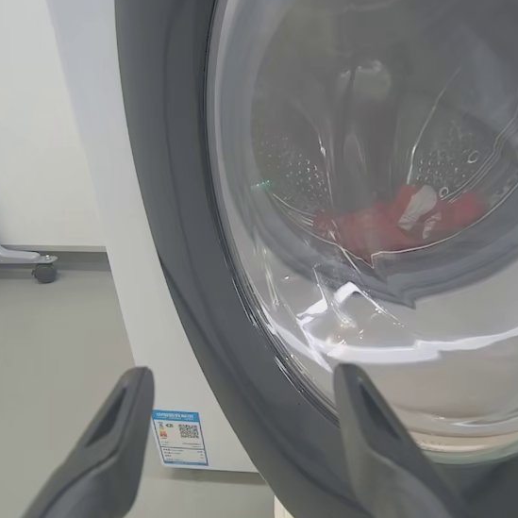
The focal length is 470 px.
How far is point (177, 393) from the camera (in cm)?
53.7
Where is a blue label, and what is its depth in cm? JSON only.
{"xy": [178, 438], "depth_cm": 57.6}
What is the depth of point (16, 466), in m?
0.64
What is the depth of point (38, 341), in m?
0.89
